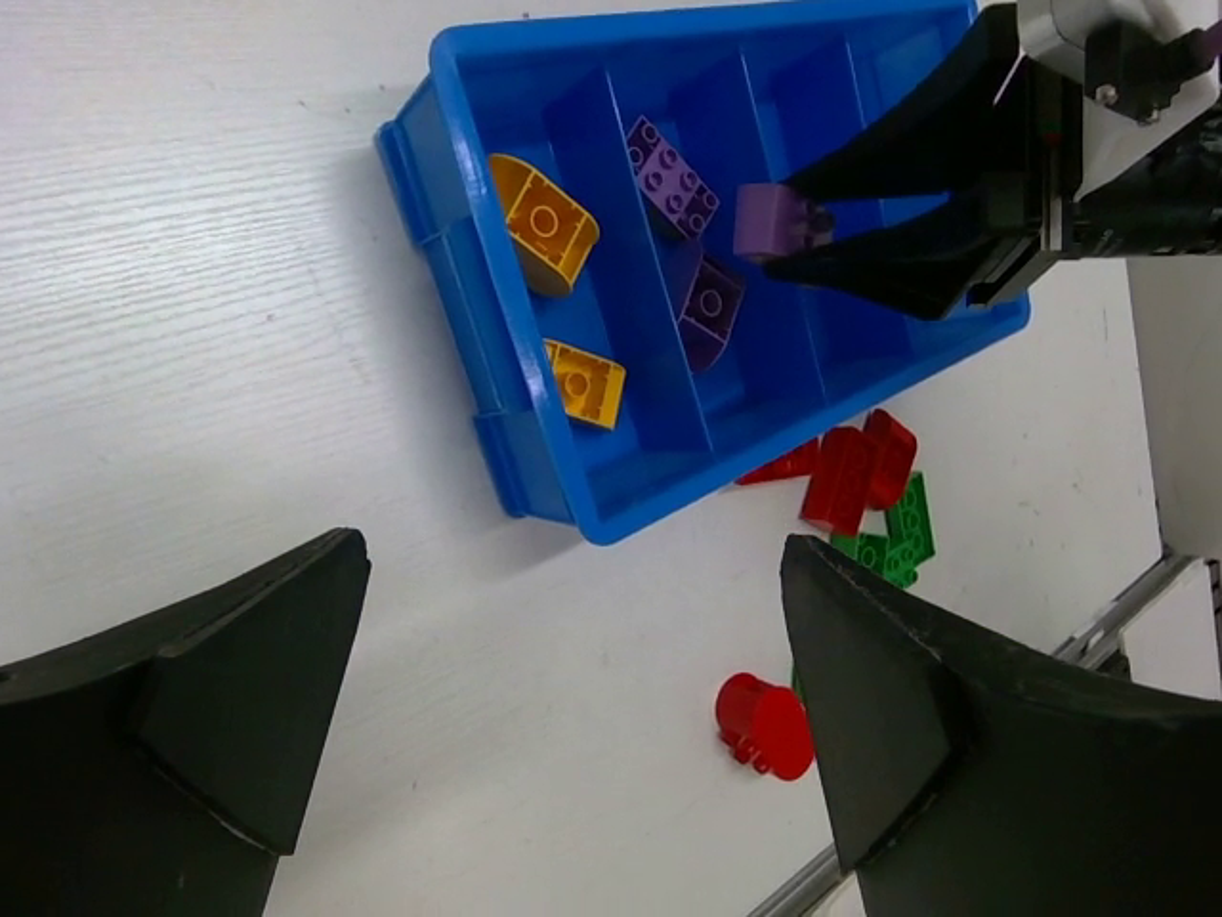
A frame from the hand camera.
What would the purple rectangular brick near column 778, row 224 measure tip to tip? 0.045 meters.
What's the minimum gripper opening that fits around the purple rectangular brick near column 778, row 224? 0.030 meters.
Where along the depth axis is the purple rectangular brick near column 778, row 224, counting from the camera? 0.326 meters.
